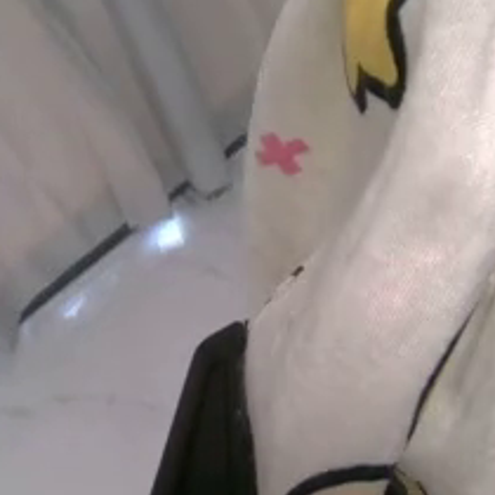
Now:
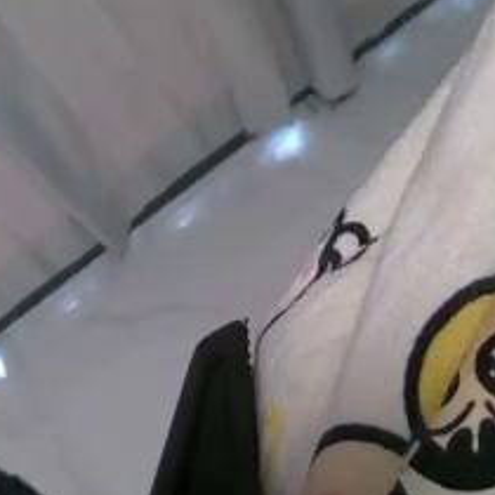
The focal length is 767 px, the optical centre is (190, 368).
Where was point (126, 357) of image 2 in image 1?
[19, 450]
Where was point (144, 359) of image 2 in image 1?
[39, 452]
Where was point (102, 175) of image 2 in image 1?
out of view
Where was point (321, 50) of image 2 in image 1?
[196, 150]
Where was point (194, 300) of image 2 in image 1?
[85, 391]
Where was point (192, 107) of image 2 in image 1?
[75, 204]
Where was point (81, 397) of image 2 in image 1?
out of view
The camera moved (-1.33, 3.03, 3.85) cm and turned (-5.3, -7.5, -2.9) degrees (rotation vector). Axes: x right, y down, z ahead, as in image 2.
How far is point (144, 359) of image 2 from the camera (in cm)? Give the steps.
Match in image 1: (39, 452)
Lens distortion: small
Corrected for the turn = (39, 452) rotated by (5.3, 7.5, 2.9) degrees = (140, 375)
Disparity in y = 375 - 359 = 16 px
Pixels from centre = 375 - 368 = 7 px
Depth = (focal length × move down - pixels from centre × move ahead) / disparity = (767 × 3.03 - 7 × 3.85) / 16 = (2324.01 - 26.95) / 16 = 2297.06 / 16 = 143.6 cm
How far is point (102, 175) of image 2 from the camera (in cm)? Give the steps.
Match in image 1: out of view, so can't triangulate
Estimated depth ≈ 150.7 cm
